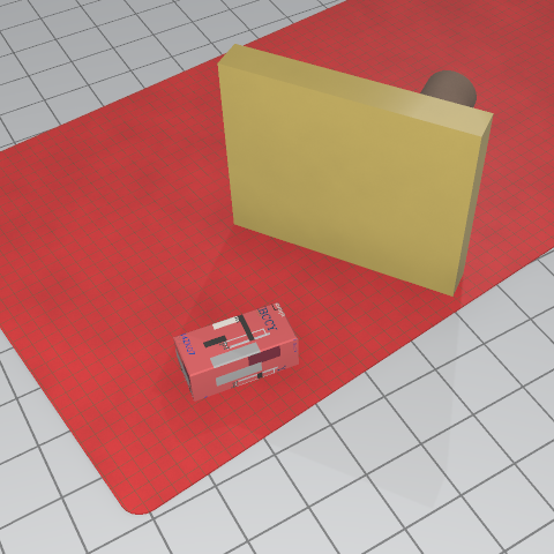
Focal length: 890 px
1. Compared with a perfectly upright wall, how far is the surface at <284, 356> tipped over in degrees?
0
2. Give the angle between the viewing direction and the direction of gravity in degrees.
41
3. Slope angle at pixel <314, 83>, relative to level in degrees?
2
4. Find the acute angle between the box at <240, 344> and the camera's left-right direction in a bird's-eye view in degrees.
22
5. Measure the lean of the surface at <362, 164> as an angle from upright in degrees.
0
